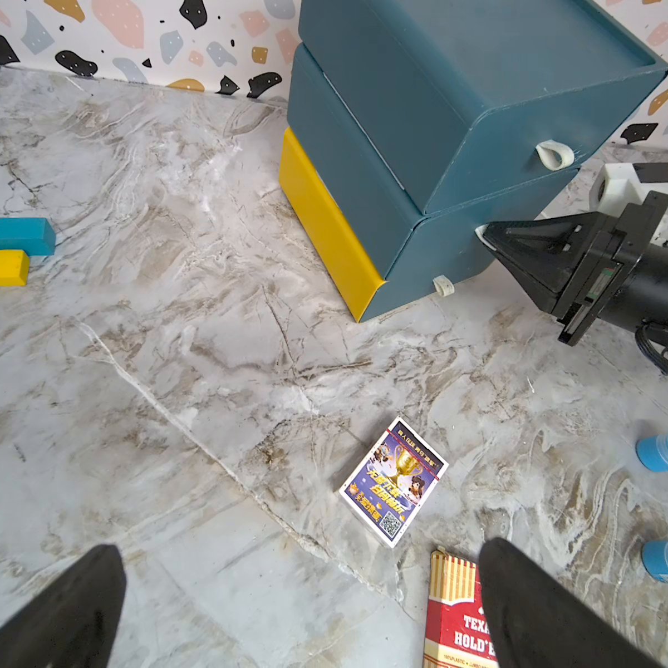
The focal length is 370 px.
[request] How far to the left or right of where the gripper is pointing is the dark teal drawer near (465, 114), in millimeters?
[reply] 92 mm right.
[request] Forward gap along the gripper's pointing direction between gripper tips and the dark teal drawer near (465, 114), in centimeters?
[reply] 17.7 cm.
